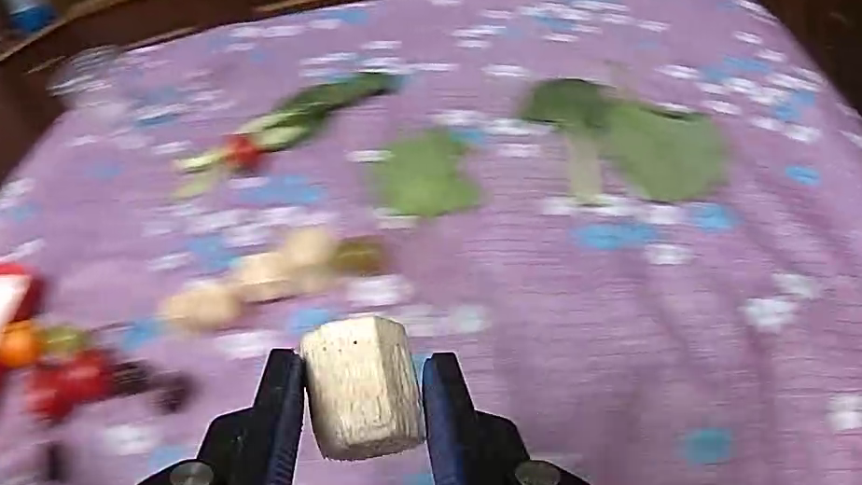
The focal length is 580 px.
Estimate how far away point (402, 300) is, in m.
0.332
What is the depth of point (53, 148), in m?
0.630
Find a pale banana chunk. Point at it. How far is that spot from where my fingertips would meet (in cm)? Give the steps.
Where the fingertips would meet: at (363, 379), depth ≈ 12.9 cm
Pale banana chunk: at (361, 400), depth ≈ 11.4 cm
Ahead = object depth - fingertip depth = 11.4 - 12.9 = -1.5 cm
Right of the fingertips ≈ -0.1 cm
Down from the fingertips ≈ 0.0 cm
Total distance = sqrt(ahead^2 + right^2 + down^2) = sqrt((-1.5)^2 + (-0.1)^2 + 0.0^2) = 1.5 cm
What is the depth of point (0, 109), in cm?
143.4
